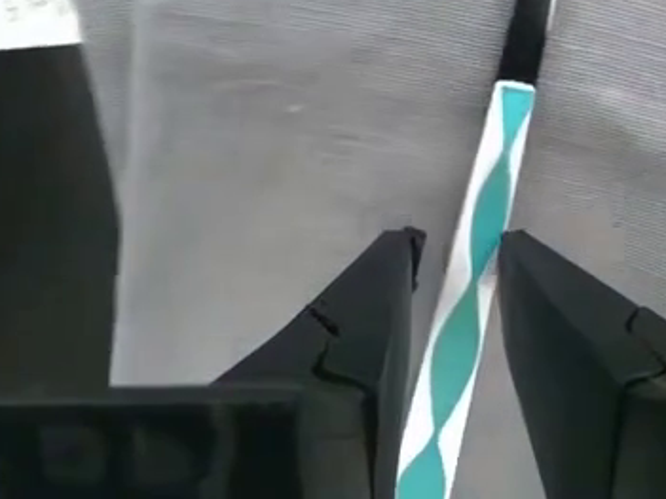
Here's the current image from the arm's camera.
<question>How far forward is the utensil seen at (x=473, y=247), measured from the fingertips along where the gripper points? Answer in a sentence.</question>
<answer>The axial distance from the jaws to the utensil seen at (x=473, y=247) is 0.9 cm.</answer>
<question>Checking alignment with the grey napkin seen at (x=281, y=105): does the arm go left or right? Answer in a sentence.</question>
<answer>Compared with the jaws, the grey napkin seen at (x=281, y=105) is off to the left.</answer>
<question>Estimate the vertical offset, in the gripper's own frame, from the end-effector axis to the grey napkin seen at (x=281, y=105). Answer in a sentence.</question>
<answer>The up/down offset of the grey napkin seen at (x=281, y=105) from the tool axis, in the gripper frame, is 2.4 cm up.</answer>
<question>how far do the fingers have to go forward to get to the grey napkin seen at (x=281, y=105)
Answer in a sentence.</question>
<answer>Ignoring sideways offset, the grey napkin seen at (x=281, y=105) is ahead of the fingertips along the approach axis by 2.1 cm.</answer>
